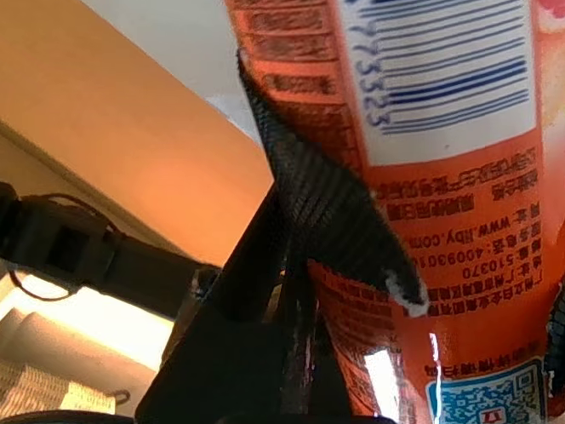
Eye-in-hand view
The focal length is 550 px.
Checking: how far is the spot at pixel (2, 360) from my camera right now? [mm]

About 1294mm

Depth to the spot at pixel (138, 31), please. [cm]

About 55.9cm

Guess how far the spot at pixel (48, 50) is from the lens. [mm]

About 985mm

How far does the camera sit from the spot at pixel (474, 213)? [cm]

About 7.5cm

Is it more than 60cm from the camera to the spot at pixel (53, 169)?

Yes

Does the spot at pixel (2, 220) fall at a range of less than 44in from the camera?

Yes

